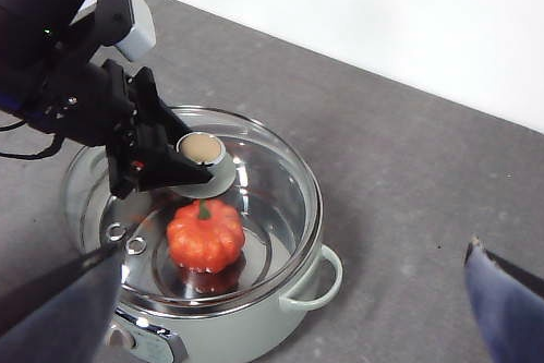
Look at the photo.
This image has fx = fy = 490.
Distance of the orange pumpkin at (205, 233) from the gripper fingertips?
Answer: I'd put it at 385 millimeters.
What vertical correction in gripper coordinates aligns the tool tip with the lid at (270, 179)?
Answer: Shift 151 millimeters down.
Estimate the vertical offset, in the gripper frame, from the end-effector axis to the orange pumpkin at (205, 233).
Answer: Move 180 millimeters down.
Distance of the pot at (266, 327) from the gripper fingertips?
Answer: I'd put it at 352 millimeters.
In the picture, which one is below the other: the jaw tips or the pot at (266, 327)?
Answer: In the picture, the pot at (266, 327) is below the jaw tips.
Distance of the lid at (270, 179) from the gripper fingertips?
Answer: I'd put it at 429 millimeters.
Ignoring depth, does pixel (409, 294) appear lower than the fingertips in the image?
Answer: Yes.
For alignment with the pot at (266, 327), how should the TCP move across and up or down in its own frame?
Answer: Move 26 millimeters left and 239 millimeters down.
